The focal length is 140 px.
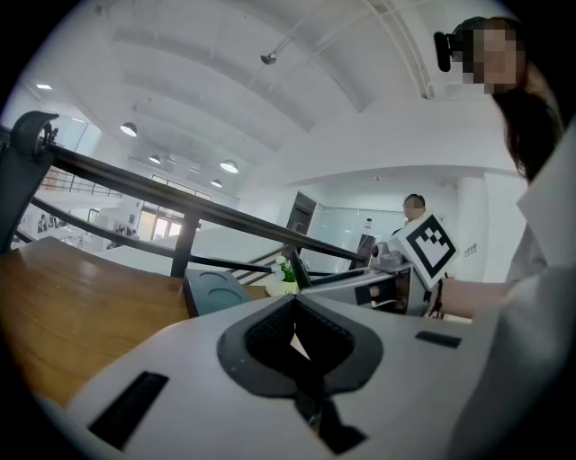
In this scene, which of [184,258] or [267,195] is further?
[267,195]

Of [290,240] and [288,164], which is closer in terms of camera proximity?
[290,240]

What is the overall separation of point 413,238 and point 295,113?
3658 mm

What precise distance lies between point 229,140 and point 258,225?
14.971 feet

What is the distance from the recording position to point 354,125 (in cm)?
194.0

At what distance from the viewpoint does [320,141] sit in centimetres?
251.1

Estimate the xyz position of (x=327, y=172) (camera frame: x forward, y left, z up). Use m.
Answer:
(2.237, -0.646, 1.025)

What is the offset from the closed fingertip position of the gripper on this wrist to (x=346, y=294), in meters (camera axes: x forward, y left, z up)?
(0.018, -0.051, -0.014)

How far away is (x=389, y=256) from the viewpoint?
5.45 inches

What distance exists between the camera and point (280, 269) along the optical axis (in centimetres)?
47.4

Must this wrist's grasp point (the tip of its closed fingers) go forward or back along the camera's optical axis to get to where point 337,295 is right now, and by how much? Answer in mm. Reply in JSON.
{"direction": "forward", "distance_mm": 20}

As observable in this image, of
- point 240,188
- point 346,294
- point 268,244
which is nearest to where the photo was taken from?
point 346,294

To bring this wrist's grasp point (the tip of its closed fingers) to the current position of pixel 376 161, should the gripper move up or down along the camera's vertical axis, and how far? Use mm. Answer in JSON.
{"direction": "up", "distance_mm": 1001}

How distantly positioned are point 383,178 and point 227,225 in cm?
324.5

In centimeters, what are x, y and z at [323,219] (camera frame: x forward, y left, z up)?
(430.3, -107.2, 34.1)

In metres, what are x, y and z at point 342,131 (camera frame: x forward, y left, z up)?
(2.120, -0.972, 1.848)

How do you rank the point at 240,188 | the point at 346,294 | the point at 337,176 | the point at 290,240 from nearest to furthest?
the point at 346,294
the point at 290,240
the point at 337,176
the point at 240,188

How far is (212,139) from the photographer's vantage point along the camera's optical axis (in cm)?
362.7

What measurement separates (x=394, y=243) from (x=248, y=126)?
4.290 meters

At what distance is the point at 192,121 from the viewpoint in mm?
2843

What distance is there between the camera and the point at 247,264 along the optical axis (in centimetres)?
61.0

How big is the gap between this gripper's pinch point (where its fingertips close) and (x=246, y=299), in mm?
257

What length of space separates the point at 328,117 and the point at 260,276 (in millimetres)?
3562

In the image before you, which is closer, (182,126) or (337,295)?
(337,295)

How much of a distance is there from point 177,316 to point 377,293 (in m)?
0.379

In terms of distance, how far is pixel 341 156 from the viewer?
2048 mm

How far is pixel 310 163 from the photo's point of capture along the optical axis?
259.5 centimetres
